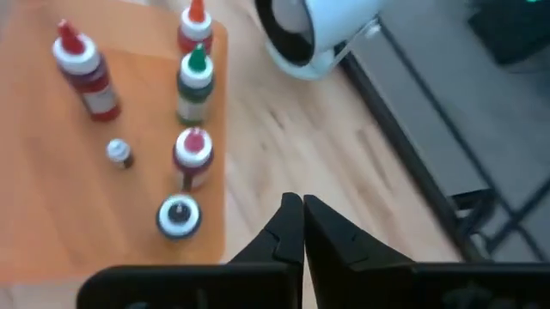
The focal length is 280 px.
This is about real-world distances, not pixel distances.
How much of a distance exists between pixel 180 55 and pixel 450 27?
2.609 meters

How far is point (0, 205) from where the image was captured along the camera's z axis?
0.246 meters

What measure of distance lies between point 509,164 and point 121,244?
2.391 meters

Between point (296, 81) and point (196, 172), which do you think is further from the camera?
point (296, 81)

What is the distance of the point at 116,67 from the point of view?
0.321 m

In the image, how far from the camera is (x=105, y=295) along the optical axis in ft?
0.119

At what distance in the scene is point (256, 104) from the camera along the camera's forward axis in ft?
1.200

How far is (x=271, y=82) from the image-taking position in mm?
385

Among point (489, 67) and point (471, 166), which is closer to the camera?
point (471, 166)

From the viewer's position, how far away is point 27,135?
27.0 centimetres

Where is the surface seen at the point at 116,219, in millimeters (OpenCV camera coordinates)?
(-156, 60, 271)

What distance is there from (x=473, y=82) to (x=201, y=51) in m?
2.471

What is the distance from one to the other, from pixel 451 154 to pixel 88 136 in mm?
1979

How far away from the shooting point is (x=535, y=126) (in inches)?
83.34

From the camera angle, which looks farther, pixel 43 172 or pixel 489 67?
pixel 489 67

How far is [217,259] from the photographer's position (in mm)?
289

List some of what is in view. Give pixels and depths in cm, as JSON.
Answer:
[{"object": "dark-topped bottle", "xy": [179, 214], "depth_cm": 19.8}]

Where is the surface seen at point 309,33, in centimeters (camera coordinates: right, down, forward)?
(3.6, -13.5, 30.2)
